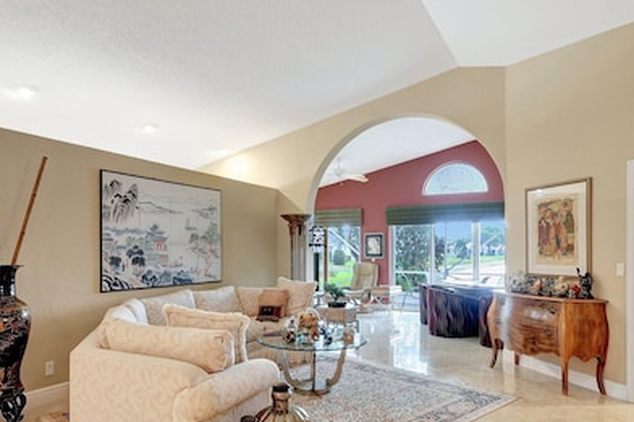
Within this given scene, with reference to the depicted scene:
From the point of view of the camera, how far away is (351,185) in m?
11.0

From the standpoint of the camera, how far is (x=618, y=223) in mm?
3958

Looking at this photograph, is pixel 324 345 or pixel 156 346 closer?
pixel 156 346

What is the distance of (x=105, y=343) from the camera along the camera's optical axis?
277 centimetres

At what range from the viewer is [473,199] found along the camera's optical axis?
9.19 metres

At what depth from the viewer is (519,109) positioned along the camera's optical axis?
16.2ft

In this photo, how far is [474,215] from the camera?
358 inches

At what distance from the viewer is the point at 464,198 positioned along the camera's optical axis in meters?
9.31

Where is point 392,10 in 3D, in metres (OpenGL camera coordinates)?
(0.68, 1.80, -4.06)

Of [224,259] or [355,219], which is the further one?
[355,219]

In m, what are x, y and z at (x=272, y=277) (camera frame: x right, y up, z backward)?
(-0.68, -1.02, -6.62)

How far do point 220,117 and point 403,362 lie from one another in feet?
12.7

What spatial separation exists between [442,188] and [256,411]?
7854 mm

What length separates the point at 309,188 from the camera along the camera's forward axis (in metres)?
6.60

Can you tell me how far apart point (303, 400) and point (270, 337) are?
64 cm

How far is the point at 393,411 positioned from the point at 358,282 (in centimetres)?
601

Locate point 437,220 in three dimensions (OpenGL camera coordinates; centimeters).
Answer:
(263, -23, -957)

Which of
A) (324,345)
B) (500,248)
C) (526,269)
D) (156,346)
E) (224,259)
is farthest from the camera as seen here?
(500,248)

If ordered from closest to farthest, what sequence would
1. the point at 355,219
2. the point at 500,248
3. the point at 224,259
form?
the point at 224,259, the point at 500,248, the point at 355,219

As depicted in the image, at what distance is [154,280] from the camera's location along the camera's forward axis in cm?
479

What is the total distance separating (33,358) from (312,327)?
2.38 m

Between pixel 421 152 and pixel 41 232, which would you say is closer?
pixel 41 232

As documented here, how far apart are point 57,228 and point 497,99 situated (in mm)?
4809
